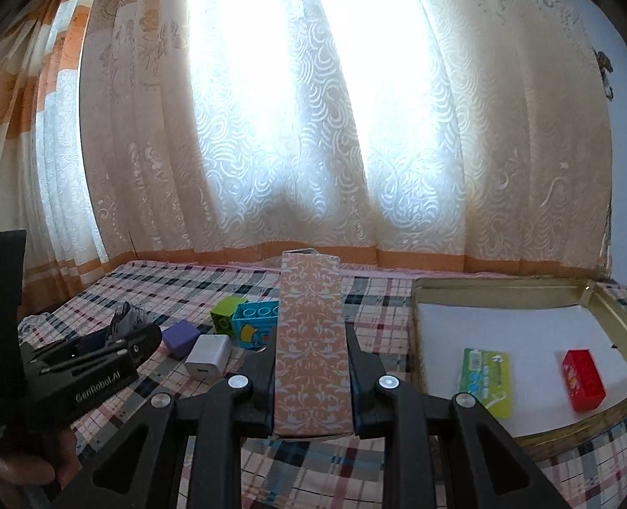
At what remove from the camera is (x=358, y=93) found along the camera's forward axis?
0.995 feet

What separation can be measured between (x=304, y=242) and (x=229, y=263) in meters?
0.154

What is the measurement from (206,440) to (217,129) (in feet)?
1.393

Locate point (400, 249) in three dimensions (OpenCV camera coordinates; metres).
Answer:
(0.134, -0.009, 0.382)

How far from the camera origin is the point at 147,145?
0.422 meters

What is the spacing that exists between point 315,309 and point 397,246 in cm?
31.7

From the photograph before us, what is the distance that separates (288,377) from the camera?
78 mm

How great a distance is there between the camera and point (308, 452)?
14.3cm

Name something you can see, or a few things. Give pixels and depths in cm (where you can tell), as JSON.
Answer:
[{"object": "gold tray", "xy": [417, 313], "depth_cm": 20.9}, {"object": "purple cube", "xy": [182, 338], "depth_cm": 24.8}, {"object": "white adapter", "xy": [209, 355], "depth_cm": 22.2}, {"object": "long pink patterned box", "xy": [310, 338], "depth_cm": 8.7}, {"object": "red box", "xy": [583, 380]}, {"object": "green packet", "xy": [486, 380], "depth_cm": 14.3}]

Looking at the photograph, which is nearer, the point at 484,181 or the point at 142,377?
the point at 142,377

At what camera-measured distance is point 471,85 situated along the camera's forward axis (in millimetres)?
255

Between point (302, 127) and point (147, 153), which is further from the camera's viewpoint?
point (147, 153)

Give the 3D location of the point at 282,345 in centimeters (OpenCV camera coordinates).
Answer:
(-1.1, 3.1, 8.5)

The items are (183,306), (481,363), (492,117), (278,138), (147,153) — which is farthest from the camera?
(147,153)

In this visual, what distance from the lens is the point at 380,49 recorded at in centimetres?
25.7

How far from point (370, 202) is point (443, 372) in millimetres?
259

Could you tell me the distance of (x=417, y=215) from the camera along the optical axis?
13.65 inches

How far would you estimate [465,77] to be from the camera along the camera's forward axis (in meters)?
0.254
